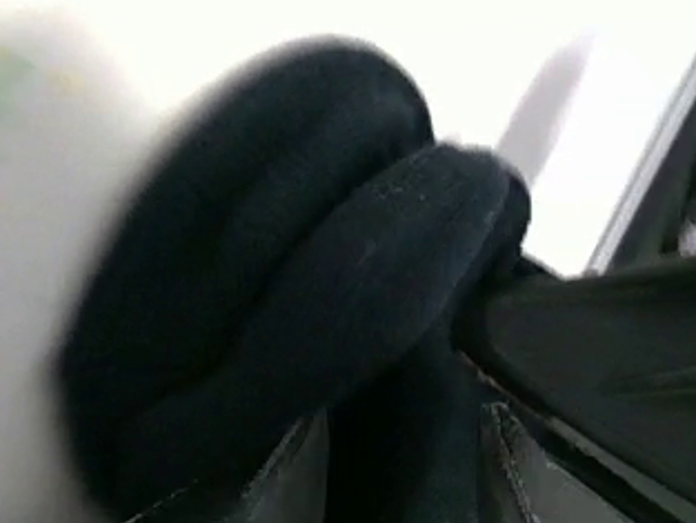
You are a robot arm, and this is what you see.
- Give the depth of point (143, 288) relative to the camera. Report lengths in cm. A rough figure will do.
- Looks like 11 centimetres.
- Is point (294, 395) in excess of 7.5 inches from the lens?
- No.
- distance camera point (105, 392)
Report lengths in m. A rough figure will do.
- Around 0.11 metres.
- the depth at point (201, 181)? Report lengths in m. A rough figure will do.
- It's roughly 0.11 metres from the lens.
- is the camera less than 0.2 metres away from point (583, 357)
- Yes.
